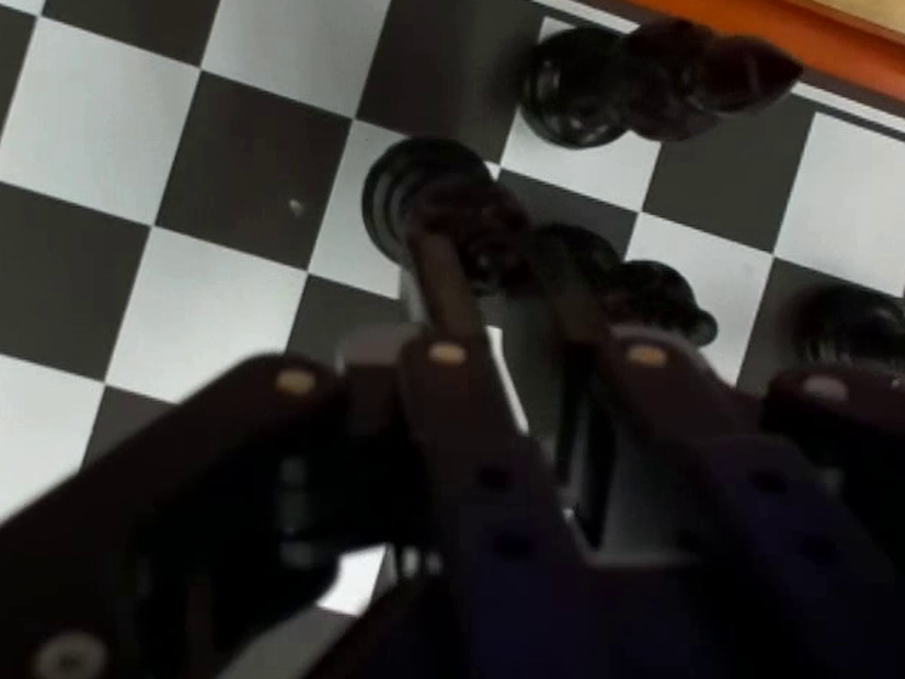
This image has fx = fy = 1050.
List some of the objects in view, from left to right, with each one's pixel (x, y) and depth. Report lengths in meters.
black chess piece: [652, 294], 0.223 m
black chess piece: [666, 79], 0.206 m

